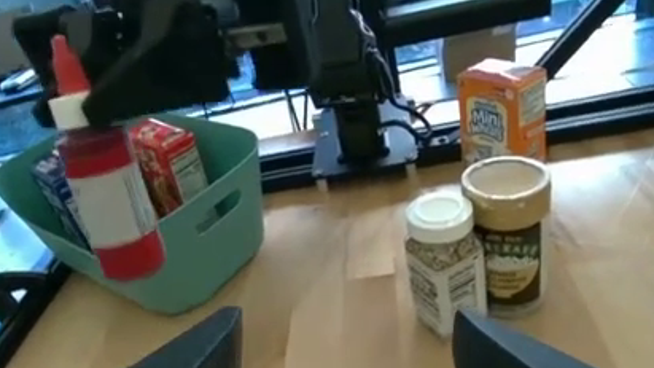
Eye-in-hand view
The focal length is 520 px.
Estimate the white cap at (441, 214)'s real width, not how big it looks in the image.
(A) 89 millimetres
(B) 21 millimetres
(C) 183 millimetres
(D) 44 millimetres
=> (D)
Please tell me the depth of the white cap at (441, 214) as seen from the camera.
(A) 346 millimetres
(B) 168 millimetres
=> (A)
